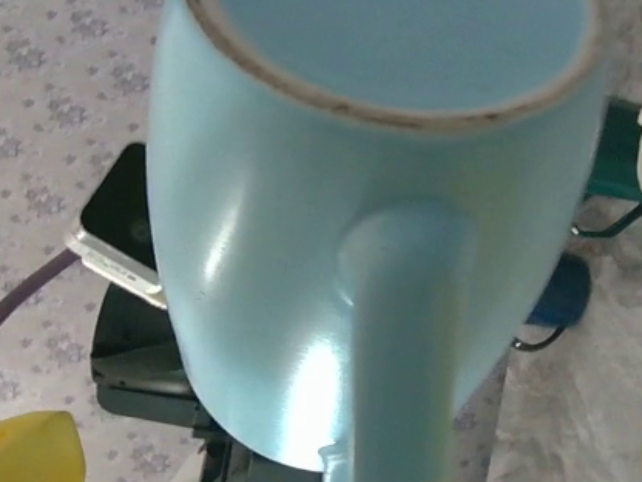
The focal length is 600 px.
Prompt: Find the distance between the surface at (81, 385) and the camera.
1) 136.3 cm
2) 76.8 cm
Response: 2

Prompt: Which is nearest the camera out of the mug seen at (309, 192) and the surface at (635, 334)?
1) the surface at (635, 334)
2) the mug seen at (309, 192)
Response: 2

Prompt: How far away from the viewer does the surface at (522, 51) sit?
1) 10.8 cm
2) 6.9 cm
Response: 2

Prompt: Which one is closer up, the surface at (209, 470) or the surface at (226, 240)?
1) the surface at (226, 240)
2) the surface at (209, 470)
Response: 1

Prompt: Which is more close to camera, the surface at (334, 464) or the surface at (148, 346)?
1) the surface at (148, 346)
2) the surface at (334, 464)
Response: 2

Prompt: Report the point-to-point distance between the mug seen at (309, 192) and the surface at (635, 334).
1) 54.5 cm
2) 86.5 cm
3) 137.1 cm
Response: 1

